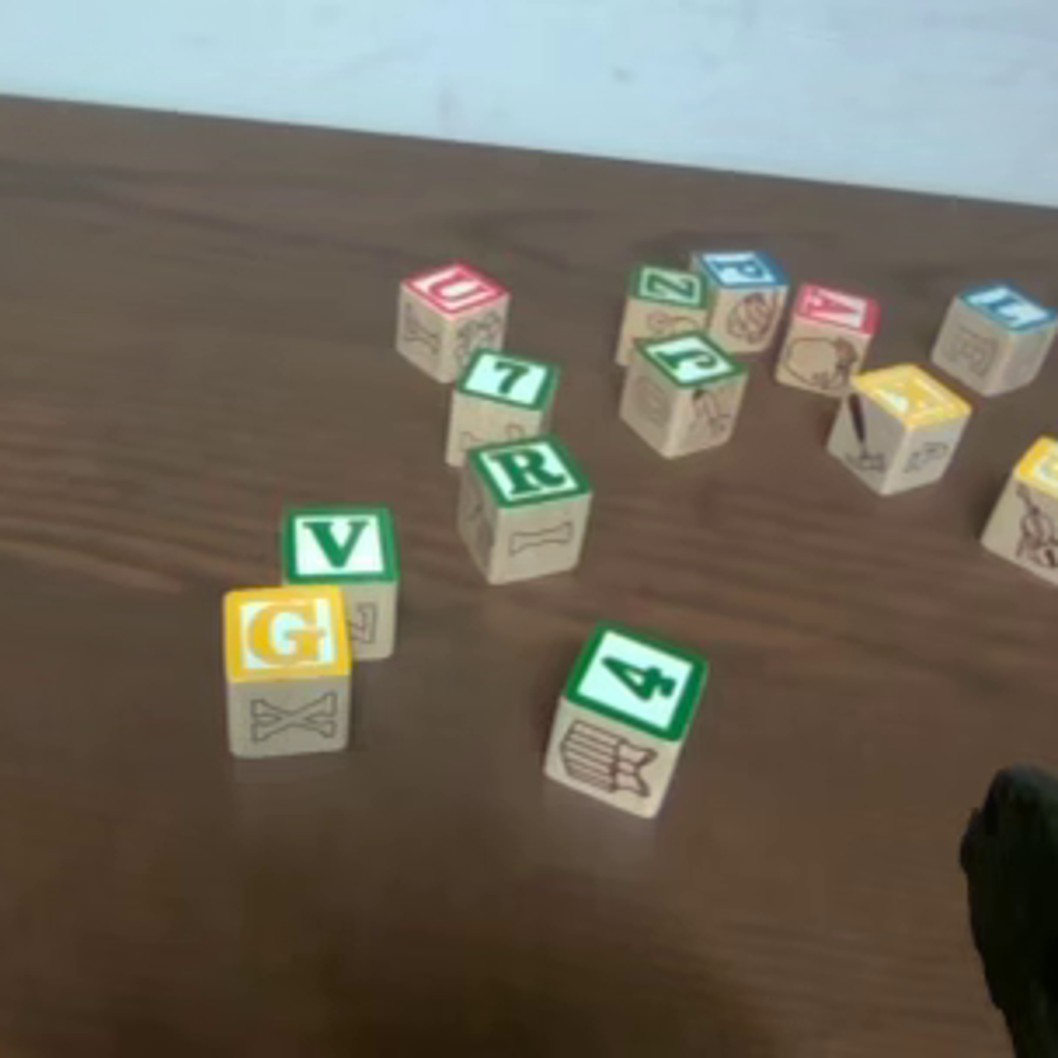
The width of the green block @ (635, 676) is 3 centimetres.
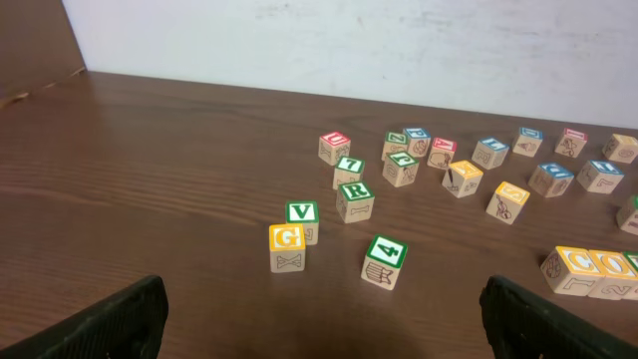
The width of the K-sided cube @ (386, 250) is 3 centimetres.
